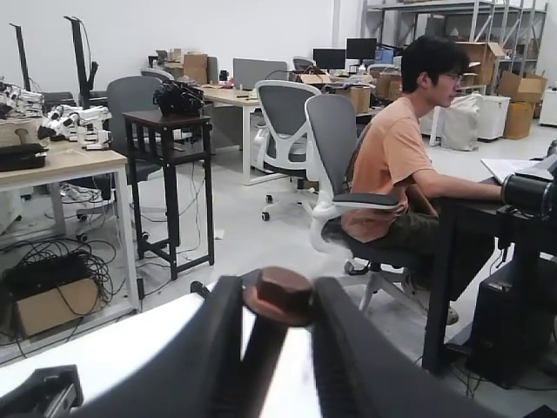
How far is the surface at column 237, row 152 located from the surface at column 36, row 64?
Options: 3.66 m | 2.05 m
2.05 m
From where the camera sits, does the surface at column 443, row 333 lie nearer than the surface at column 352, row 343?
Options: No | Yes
No
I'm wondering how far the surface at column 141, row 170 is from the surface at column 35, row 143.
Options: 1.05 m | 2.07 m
1.05 m
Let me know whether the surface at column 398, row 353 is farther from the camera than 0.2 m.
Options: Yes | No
No
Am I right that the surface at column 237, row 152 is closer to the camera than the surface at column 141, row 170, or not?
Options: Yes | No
No
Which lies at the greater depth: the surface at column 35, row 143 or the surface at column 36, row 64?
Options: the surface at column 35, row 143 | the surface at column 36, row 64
the surface at column 36, row 64
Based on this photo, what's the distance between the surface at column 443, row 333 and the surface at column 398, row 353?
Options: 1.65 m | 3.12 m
1.65 m
